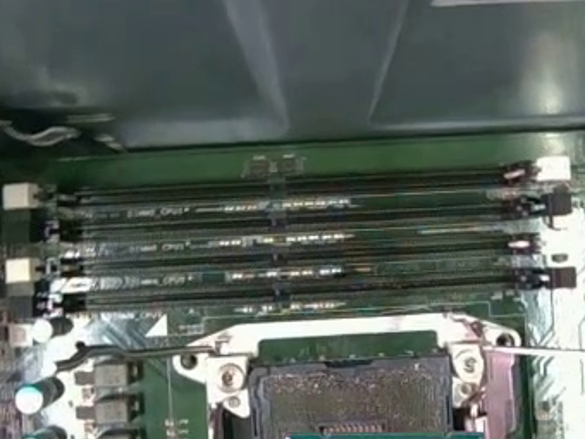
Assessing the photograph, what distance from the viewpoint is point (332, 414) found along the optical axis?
19.8cm

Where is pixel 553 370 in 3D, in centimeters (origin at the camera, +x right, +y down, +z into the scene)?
(7.8, 4.6, 19.9)

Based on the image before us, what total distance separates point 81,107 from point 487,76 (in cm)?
9.4

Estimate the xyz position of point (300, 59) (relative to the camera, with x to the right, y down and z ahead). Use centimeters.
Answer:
(0.2, -3.0, 13.1)

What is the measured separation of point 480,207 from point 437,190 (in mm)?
14

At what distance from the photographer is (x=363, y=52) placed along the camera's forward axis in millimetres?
127

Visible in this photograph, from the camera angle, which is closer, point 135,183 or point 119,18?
point 119,18

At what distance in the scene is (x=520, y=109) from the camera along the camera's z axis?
0.184 m

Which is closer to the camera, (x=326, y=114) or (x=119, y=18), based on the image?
(x=119, y=18)

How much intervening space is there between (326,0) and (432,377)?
0.422ft

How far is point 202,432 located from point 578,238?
0.416ft

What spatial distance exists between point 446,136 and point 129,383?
0.118 m

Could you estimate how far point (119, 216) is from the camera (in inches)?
8.07

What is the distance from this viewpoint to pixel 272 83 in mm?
147

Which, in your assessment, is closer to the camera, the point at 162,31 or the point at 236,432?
the point at 162,31

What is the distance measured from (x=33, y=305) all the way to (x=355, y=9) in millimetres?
129

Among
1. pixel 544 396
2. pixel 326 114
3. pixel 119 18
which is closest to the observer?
pixel 119 18

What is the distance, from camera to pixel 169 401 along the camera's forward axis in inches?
7.99

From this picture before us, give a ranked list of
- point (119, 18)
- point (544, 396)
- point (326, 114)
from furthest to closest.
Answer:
point (544, 396) → point (326, 114) → point (119, 18)

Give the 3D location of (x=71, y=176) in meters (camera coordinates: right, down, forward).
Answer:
(-0.065, -0.013, 0.207)

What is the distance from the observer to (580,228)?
0.201 metres

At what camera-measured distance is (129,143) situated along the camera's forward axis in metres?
0.207

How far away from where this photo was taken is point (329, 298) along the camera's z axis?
0.201 meters
